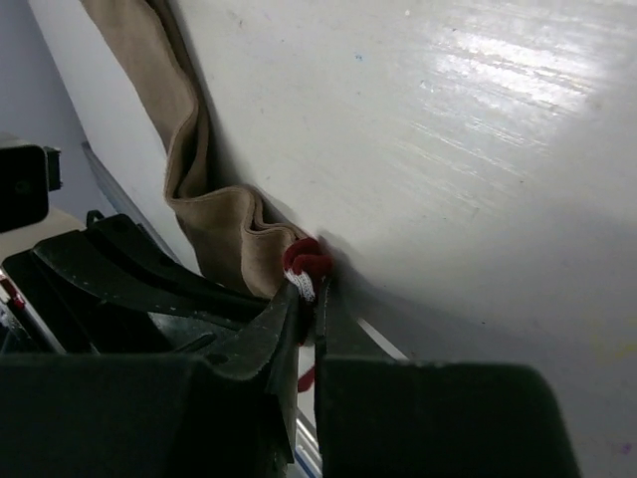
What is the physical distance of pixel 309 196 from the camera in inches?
5.33

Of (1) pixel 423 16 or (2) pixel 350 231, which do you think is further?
(2) pixel 350 231

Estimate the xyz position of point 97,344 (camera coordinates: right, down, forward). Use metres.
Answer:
(-0.102, 0.048, 0.173)

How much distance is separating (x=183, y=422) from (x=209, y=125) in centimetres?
15.7

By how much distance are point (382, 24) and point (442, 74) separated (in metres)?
0.018

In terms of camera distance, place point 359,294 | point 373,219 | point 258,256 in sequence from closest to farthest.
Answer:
point 373,219, point 359,294, point 258,256

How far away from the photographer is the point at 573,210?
68 millimetres

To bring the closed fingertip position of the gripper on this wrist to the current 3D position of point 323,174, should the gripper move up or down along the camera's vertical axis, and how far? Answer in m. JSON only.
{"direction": "up", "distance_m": 0.038}

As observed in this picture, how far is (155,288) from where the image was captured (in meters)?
0.180

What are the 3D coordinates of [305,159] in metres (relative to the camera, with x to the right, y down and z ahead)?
(-0.007, -0.025, 0.128)

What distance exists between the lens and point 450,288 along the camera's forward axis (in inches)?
3.97

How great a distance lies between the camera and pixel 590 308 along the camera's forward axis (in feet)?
0.241

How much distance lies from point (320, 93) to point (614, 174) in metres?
0.072

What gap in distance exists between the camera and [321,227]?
13.8cm

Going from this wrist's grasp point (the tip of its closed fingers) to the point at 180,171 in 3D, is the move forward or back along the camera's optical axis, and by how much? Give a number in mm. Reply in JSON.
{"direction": "forward", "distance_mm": 27}

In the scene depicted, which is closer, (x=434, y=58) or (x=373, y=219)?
(x=434, y=58)

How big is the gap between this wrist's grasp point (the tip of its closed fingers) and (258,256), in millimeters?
26

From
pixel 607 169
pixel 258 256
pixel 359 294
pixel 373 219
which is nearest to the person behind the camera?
pixel 607 169

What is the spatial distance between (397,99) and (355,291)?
0.237 ft

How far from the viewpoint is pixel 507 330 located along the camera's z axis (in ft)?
0.301

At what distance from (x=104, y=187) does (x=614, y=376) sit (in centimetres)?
62.4

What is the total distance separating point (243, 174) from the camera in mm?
171

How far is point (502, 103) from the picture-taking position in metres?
0.070

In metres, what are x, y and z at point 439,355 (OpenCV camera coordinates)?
(0.034, 0.035, 0.117)

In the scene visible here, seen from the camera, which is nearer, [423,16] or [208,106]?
[423,16]

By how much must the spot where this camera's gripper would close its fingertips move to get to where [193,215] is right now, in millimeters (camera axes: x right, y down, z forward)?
(-55, -28, 27)

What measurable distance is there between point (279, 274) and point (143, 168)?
228 mm
